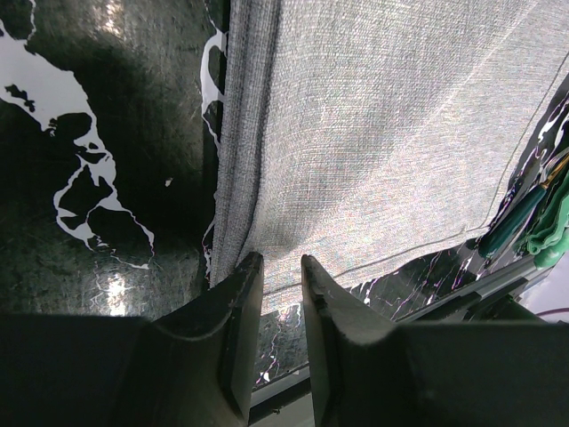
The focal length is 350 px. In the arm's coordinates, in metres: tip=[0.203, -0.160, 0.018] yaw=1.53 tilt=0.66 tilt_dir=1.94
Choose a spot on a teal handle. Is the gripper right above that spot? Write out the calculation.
Teal handle: pixel (513, 217)
Where the gripper would land: (270, 251)
Offset right in the picture ≈ 0.270 m
Offset up in the picture ≈ -0.084 m, ignoring height (the point only appears above the landing spot because of the viewpoint)
Picture right, in the arm's axes = (cos(yaw), sin(yaw)) = (cos(1.53), sin(1.53)) = (0.041, 0.999)
Picture up, in the arm's axes = (-sin(yaw), cos(yaw)) = (-0.999, 0.041)
Move = offset right × picture right + offset up × picture up = 0.270 × (0.041, 0.999) + (-0.084) × (-0.999, 0.041) = (0.095, 0.266) m
Goal = tip + move = (0.203, -0.160) + (0.095, 0.266) = (0.298, 0.106) m
Distance to move = √(0.095² + 0.266²) = 0.282 m
Lined up (within 0.02 m)? 0.282 ≥ 0.02, so no
